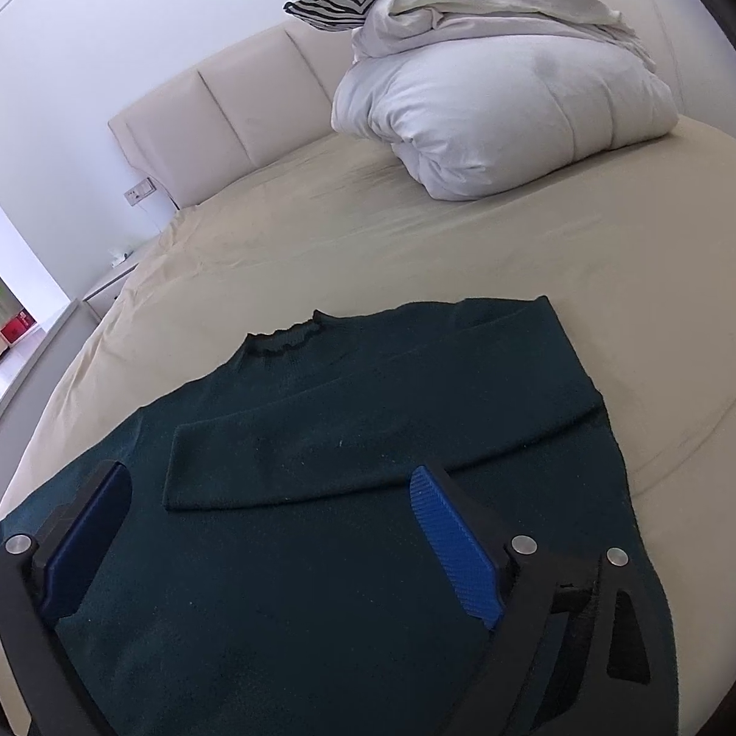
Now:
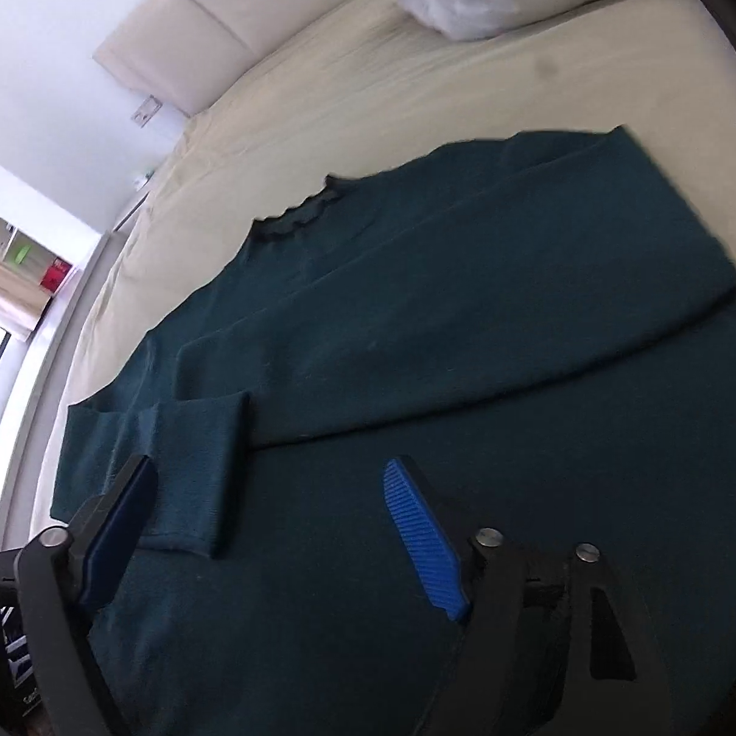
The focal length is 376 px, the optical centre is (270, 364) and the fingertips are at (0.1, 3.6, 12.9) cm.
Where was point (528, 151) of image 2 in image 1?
[471, 314]
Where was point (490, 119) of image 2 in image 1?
[448, 284]
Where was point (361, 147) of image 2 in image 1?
[344, 290]
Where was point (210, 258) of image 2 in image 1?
[202, 356]
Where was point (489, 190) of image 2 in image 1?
[440, 341]
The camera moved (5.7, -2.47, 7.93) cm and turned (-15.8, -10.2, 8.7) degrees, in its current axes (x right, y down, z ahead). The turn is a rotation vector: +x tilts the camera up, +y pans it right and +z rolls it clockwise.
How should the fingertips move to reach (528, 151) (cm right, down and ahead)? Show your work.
Same point in image 1: (471, 314)
Lens distortion: too large to triangulate
Depth ≈ 14.2 cm
Right of the camera ≈ 13.9 cm
Down from the camera ≈ -11.4 cm
From the fingertips = (right, down, depth) − fingertips = (13.9, -11.4, 14.2) − (0.1, 3.6, 12.9) = (13.8, -15.0, 1.3) cm
Would closing now pinch that exact spot? no
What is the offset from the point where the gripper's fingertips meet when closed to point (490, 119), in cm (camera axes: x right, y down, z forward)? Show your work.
Same point in image 1: (448, 284)
Lens distortion: too large to triangulate
Depth ≈ 18.0 cm
Right of the camera ≈ 14.8 cm
Down from the camera ≈ -16.5 cm
From the fingertips = (right, down, depth) − fingertips = (14.8, -16.5, 18.0) − (0.1, 3.6, 12.9) = (14.7, -20.1, 5.1) cm
Would closing now pinch that exact spot? no
